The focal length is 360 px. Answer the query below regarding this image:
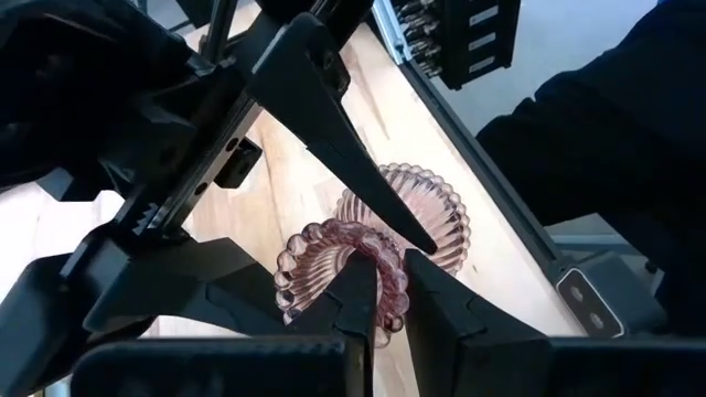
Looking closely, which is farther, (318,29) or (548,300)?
(548,300)

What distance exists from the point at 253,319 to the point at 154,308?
3.5 cm

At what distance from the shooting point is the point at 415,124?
0.365m

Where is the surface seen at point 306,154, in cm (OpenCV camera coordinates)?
(-5.4, -5.0, 38.5)

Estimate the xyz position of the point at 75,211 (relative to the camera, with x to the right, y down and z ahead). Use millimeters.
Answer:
(-352, 12, 443)

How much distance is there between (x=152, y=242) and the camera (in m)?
0.138

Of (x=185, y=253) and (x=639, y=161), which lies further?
(x=639, y=161)

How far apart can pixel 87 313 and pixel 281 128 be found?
0.317m

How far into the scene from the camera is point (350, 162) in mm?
122

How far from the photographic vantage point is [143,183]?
12.2 cm

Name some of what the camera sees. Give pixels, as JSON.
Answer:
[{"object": "pink ribbed glass candle holder", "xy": [437, 213]}]

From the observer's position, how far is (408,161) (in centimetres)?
34.5

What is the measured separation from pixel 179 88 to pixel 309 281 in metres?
0.077

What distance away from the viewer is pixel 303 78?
0.113 meters

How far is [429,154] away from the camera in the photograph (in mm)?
342

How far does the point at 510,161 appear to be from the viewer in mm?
546

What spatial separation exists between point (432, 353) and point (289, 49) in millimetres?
94

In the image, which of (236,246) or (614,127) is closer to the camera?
(236,246)
